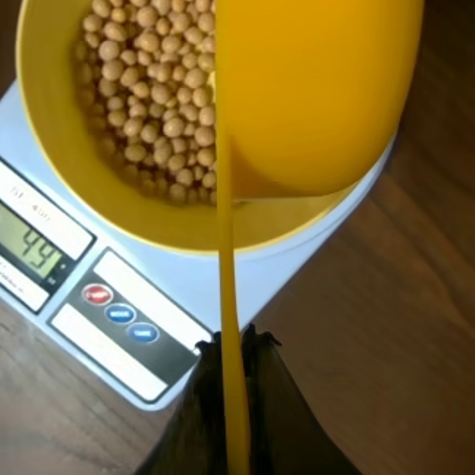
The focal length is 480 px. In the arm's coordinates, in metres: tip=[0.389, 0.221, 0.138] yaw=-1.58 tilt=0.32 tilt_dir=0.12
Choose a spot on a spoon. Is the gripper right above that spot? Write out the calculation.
Spoon: at (317, 65)
Spot straight below the gripper: (236, 258)
Offset right in the image ≈ 0.017 m
Offset up in the image ≈ 0.063 m
Image right, in the arm's axes = (cos(yaw), sin(yaw)) = (cos(-1.58), sin(-1.58)) = (-0.009, -1.000)
Image up, in the arm's axes = (-sin(yaw), cos(yaw)) = (1.000, -0.009)
Move = offset right · image right + offset up · image up = 0.017 · (-0.009, -1.000) + 0.063 · (1.000, -0.009) = (0.063, -0.018) m
Target = tip + move = (0.389, 0.221) + (0.063, -0.018) = (0.452, 0.203) m
Length of the move = √(0.063² + (-0.018)²) = 0.066 m
Lined up (within 0.02 m)? 0.066 ≥ 0.02, so no
